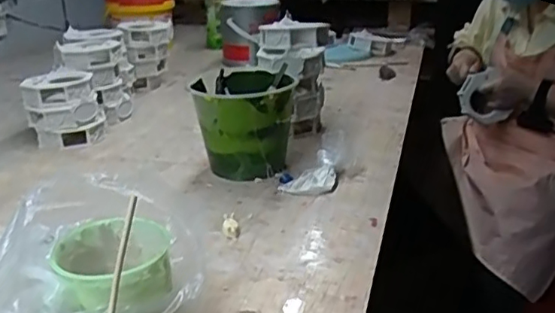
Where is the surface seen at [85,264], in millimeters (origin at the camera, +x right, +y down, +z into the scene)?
(-176, 99, 537)

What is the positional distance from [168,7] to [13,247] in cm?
115.2

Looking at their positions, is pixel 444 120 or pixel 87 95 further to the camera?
pixel 444 120

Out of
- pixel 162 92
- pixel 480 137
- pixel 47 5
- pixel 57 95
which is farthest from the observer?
pixel 47 5

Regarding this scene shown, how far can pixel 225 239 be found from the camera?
695 mm

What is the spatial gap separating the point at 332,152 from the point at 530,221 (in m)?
0.666

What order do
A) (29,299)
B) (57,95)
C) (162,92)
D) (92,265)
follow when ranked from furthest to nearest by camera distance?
(162,92) → (57,95) → (92,265) → (29,299)

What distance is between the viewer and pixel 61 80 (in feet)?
3.215

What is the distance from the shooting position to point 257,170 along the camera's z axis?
830mm

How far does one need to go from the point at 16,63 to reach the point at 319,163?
1113mm

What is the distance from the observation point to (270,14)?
1.310 meters

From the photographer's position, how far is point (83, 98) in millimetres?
964

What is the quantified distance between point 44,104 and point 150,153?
0.195 m

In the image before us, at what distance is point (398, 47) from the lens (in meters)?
1.469

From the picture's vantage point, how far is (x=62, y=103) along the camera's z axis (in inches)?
37.80

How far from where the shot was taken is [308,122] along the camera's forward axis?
100.1cm

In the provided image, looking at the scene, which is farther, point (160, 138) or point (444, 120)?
point (444, 120)

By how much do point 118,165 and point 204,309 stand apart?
0.421 meters

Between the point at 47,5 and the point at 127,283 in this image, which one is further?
the point at 47,5

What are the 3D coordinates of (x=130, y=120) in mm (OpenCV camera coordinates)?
(-276, -68, 1101)

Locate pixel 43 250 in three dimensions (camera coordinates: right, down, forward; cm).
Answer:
(-19.6, 7.8, 49.1)

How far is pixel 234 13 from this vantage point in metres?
1.335

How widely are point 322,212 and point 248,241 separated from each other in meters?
0.118
